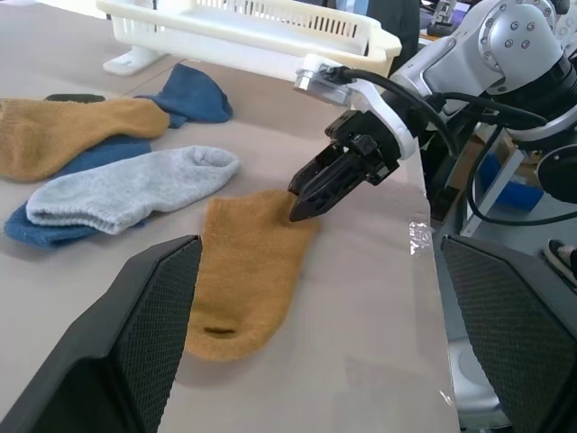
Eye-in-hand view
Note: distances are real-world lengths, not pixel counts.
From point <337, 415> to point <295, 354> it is 1.6 inches.
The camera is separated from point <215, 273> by 9.5 inches.
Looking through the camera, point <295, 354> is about 8.4 inches away.
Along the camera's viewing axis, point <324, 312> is 9.6 inches out.
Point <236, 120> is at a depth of 17.5 inches.
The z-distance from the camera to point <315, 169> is 12.3 inches.
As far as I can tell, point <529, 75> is 10.0 inches from the camera.
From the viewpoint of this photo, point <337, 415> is 7.6 inches away.
